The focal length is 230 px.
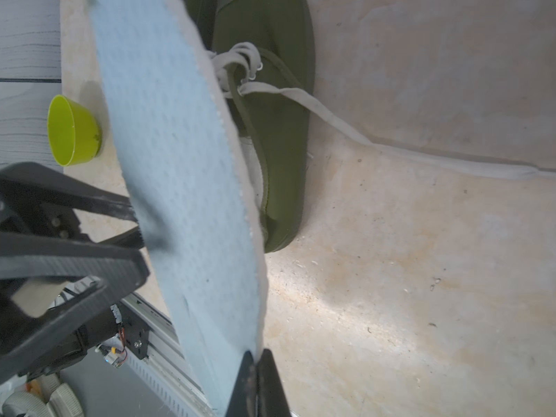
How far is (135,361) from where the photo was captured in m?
0.42

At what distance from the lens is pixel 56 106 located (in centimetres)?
39.3

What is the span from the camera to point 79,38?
0.42 m

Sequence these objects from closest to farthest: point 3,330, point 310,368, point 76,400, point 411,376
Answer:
point 3,330 < point 411,376 < point 310,368 < point 76,400

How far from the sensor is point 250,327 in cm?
8.7

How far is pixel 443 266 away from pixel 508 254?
3.9 centimetres

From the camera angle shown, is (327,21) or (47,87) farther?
(47,87)

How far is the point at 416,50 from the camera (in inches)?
7.78

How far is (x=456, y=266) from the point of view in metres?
0.20

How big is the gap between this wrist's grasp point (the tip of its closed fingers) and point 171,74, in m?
0.10

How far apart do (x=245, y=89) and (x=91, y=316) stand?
16.5 centimetres

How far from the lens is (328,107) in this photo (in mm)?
230

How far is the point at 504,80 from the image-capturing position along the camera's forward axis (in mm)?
177

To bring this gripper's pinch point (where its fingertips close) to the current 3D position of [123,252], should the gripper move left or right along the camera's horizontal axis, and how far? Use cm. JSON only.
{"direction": "left", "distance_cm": 5.1}

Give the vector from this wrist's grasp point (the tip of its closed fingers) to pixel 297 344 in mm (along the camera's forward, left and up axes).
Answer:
(173, -29, -92)

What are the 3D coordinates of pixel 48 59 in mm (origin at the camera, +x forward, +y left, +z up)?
(494, 514, 310)

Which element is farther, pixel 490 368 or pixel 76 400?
pixel 76 400

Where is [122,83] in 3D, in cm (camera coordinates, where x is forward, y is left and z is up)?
(6.9, 4.8, 3.6)

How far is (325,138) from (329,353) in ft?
0.68

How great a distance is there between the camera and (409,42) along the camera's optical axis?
199 mm

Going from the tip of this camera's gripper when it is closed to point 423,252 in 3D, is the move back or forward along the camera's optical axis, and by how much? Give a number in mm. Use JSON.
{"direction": "forward", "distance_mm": 112}

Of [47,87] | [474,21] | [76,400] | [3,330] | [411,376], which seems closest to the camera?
[3,330]

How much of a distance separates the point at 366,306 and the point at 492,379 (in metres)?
0.10

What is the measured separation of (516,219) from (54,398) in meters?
0.99

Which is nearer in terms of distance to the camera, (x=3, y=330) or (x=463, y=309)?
(x=3, y=330)

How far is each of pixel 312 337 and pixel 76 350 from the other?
399mm

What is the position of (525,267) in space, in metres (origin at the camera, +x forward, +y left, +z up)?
(0.178, -0.173, -0.039)
